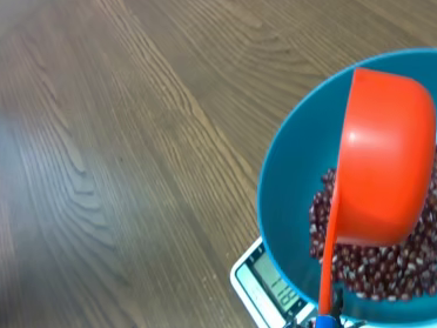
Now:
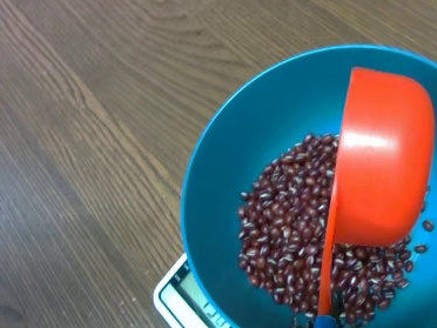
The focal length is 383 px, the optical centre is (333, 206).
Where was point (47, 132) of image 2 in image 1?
[160, 135]
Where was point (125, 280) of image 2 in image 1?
[209, 260]
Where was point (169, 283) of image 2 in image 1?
[244, 264]
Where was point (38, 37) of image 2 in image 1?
[161, 59]
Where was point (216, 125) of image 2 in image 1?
[293, 121]
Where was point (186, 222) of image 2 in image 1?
[261, 200]
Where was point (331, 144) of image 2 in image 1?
hidden
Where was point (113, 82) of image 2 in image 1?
[214, 94]
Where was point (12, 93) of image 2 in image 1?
[138, 104]
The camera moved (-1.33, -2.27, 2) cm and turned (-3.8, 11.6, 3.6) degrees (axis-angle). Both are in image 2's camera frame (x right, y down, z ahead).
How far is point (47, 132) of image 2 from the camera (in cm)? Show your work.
Match in image 1: (160, 135)
Lens distortion: small
Without the rotation = (160, 135) rotated by (3.8, -11.6, -3.6) degrees = (46, 113)
Disparity in y = 113 − 132 = -19 px
Pixels from centre = 113 − 206 = -93 px
Depth = (focal length × move down − pixels from centre × move ahead) ÷ disparity = (383 × (-2.27) − (-93) × 2) ÷ (-19) = (-869.41 − (-186)) ÷ (-19) = -683.41 ÷ (-19) = 36.0 cm
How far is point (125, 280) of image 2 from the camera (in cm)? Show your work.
Match in image 1: (209, 260)
Lens distortion: small
Without the rotation = (209, 260) rotated by (3.8, -11.6, -3.6) degrees = (121, 249)
Disparity in y = 249 − 280 = -31 px
Pixels from centre = 249 − 206 = 43 px
Depth = (focal length × move down − pixels from centre × move ahead) ÷ disparity = (383 × (-2.27) − 43 × 2) ÷ (-31) = (-869.41 − 86) ÷ (-31) = -955.41 ÷ (-31) = 30.8 cm
